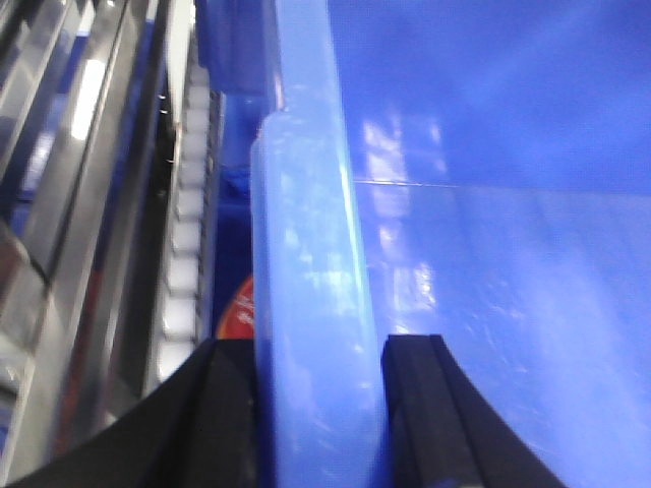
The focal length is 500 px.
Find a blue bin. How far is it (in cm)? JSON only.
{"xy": [314, 254], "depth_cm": 10.5}
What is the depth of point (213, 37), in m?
0.40
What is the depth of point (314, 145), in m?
0.12
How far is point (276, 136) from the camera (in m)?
0.12
